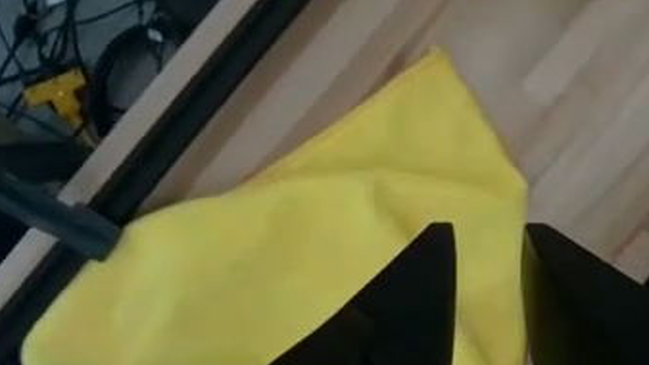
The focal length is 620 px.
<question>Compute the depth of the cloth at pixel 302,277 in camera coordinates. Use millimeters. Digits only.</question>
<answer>384</answer>
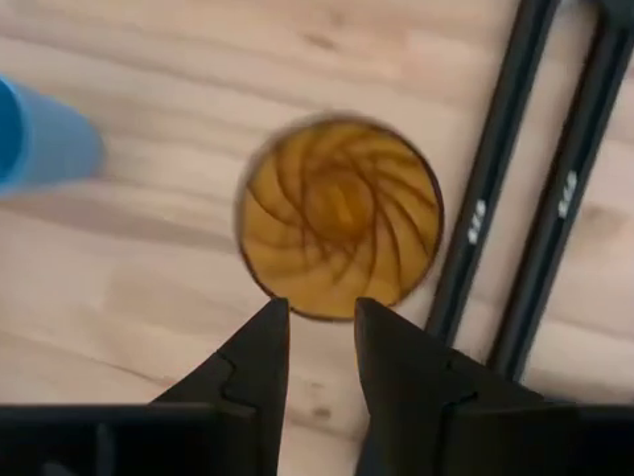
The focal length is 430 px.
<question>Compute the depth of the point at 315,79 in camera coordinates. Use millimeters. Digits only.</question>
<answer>336</answer>
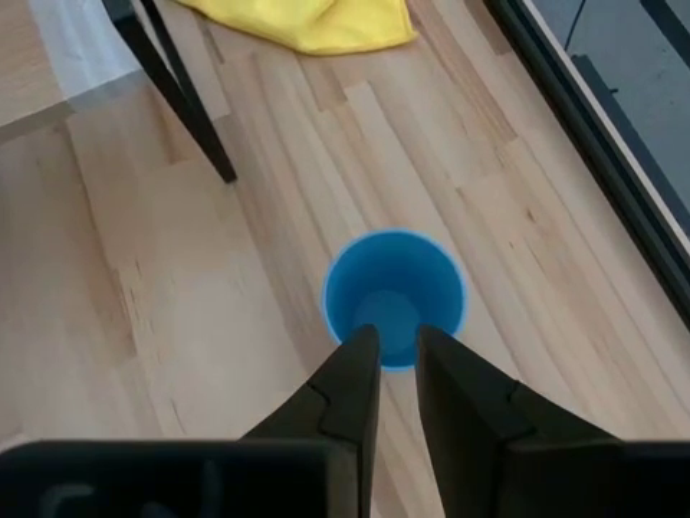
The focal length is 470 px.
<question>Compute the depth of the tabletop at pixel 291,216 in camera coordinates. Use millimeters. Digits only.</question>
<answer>378</answer>
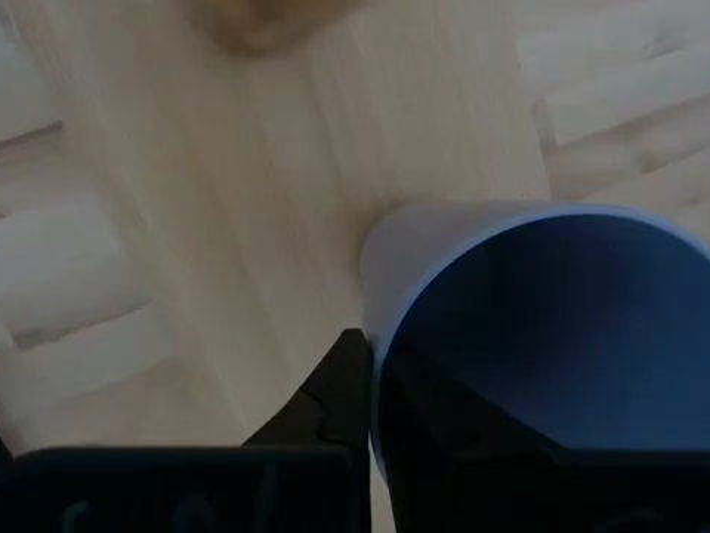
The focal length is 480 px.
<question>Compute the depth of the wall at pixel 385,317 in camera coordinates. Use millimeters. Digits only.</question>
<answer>94</answer>
